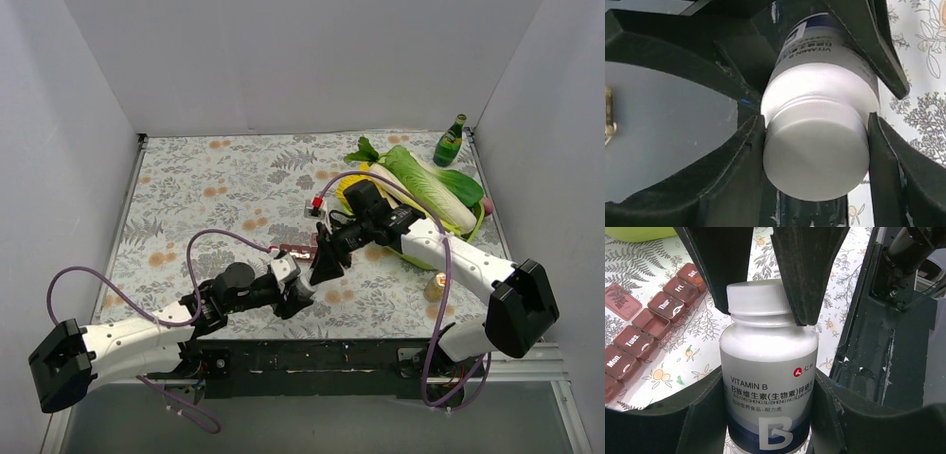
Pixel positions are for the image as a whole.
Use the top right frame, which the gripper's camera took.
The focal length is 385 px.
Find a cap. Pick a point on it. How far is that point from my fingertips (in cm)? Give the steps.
Where the fingertips would meet: at (818, 124), depth ≈ 14.9 cm
Cap: at (812, 159), depth ≈ 13.7 cm
Ahead = object depth - fingertip depth = 13.7 - 14.9 = -1.2 cm
Right of the fingertips ≈ -0.2 cm
Down from the fingertips ≈ 1.1 cm
Straight-line distance = sqrt(ahead^2 + right^2 + down^2) = sqrt((-1.2)^2 + (-0.2)^2 + 1.1^2) = 1.6 cm
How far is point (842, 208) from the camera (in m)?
0.34
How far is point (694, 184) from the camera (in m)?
0.08
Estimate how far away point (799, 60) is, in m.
0.16
